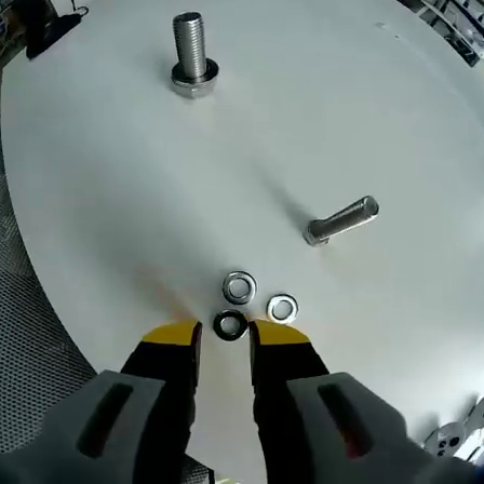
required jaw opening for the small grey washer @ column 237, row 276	19 mm.
